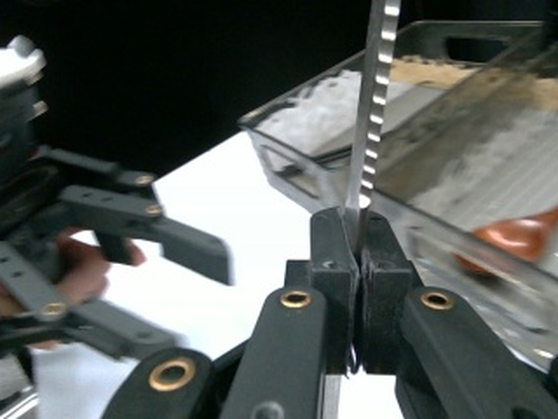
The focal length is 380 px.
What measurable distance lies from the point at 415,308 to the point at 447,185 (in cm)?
24.4

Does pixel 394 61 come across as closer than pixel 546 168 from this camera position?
No

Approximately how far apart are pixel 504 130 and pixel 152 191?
271 millimetres

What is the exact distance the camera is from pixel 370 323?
0.074 m

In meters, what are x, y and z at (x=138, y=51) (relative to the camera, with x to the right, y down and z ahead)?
(-0.271, -0.307, 0.755)

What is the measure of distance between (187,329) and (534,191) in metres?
0.289

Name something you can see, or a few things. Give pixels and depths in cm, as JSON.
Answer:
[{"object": "silver table knife", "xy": [374, 105], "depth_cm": 7.6}]

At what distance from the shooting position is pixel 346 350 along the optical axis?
7.6cm

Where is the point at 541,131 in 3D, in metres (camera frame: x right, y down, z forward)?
(0.239, -0.071, 0.327)

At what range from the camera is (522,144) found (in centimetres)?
31.9

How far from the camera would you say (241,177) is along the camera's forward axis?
444 millimetres

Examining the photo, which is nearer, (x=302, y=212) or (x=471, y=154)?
(x=471, y=154)

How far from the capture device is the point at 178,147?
2.851ft

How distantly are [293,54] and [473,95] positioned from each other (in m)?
0.735

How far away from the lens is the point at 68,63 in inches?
27.40

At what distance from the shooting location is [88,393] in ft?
0.927

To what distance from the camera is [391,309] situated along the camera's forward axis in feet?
0.240

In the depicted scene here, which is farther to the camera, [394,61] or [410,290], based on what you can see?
[394,61]
